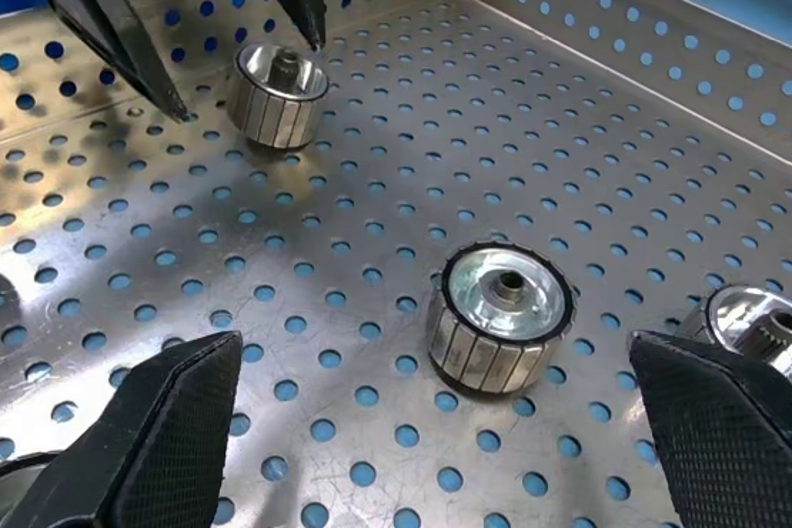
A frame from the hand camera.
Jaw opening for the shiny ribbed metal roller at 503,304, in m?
~0.033 m

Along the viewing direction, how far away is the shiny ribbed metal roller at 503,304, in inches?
~5.7 in

